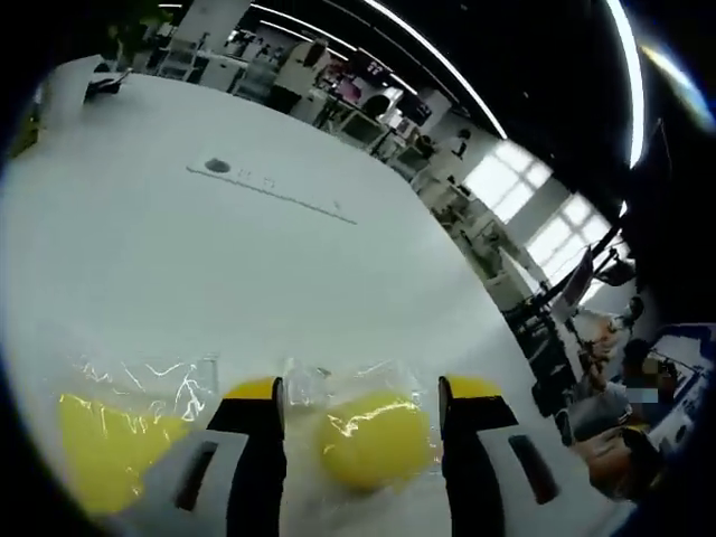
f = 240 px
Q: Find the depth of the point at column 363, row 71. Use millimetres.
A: ~2220 mm
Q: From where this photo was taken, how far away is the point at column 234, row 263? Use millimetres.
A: ~198 mm
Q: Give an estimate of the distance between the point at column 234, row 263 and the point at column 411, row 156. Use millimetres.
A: ~2945 mm
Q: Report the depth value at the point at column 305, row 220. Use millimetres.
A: ~315 mm
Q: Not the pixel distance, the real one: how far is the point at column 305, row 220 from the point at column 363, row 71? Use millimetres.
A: ~3080 mm
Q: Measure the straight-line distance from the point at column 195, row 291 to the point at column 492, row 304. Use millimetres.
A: ~651 mm
